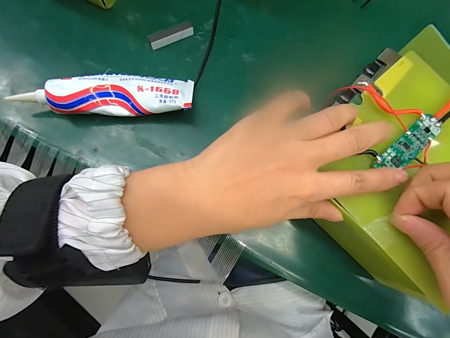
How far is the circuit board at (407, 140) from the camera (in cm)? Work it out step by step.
Edges: (377, 167), (433, 116)
Actual size ≈ 5.5 cm
Apparent size = √((433 - 377)² + (167 - 116)²) = 76 px
Focal length ≈ 220 px
Depth = focal length · actual size / apparent size = 220 · 5.5 / 76 = 15.9 cm
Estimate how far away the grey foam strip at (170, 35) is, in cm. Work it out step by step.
Edges: (150, 43), (192, 27)
Actual size ≈ 5.2 cm
Apparent size = √((192 - 150)² + (43 - 27)²) = 45 px
Depth = focal length · actual size / apparent size = 220 · 5.2 / 45 = 25.4 cm
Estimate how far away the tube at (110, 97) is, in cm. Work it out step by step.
Edges: (4, 97), (191, 105)
Actual size ≈ 18.7 cm
Apparent size = √((191 - 4)² + (105 - 97)²) = 187 px
Depth = focal length · actual size / apparent size = 220 · 18.7 / 187 = 22.0 cm
